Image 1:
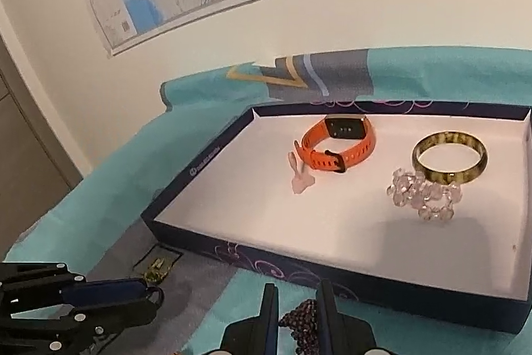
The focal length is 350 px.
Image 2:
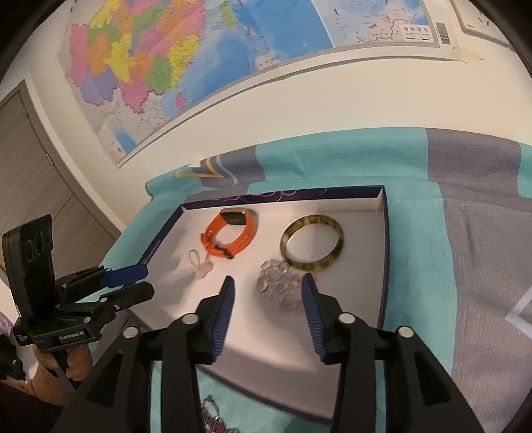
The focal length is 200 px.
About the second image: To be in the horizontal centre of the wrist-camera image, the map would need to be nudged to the right.
